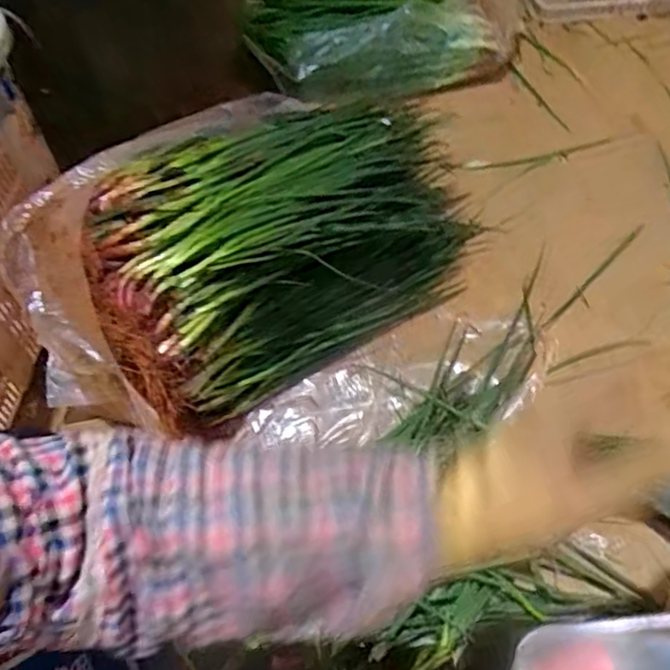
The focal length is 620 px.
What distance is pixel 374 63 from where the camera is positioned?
114.8 cm

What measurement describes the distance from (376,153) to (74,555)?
0.681 metres

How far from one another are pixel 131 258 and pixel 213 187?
13.0 cm

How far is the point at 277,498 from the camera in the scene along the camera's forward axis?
0.951 ft

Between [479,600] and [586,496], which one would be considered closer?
[586,496]

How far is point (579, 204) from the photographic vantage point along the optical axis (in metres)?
1.065

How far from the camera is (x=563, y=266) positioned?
989 millimetres

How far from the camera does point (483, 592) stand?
73.6cm

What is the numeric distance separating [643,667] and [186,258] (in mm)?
573

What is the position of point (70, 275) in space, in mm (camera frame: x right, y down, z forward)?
(-314, -69, 767)

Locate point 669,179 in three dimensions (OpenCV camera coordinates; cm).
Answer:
(59.2, -27.2, 109.9)

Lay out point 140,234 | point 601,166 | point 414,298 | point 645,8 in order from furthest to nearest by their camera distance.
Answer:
point 645,8 → point 601,166 → point 414,298 → point 140,234

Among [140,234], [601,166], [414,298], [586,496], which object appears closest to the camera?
[586,496]

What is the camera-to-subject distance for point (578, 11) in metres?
1.286

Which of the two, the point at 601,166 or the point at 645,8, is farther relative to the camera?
the point at 645,8

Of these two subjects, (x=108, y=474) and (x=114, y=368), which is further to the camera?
(x=114, y=368)

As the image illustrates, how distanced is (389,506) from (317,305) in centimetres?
58.3

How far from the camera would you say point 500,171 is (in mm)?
1104

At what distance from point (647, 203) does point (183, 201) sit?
30.61 inches

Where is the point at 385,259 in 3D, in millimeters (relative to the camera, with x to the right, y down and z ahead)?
(75, -107, 915)

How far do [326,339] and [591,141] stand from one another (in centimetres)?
65.6

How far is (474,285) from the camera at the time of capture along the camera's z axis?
1.003 metres

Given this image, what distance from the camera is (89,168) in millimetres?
787
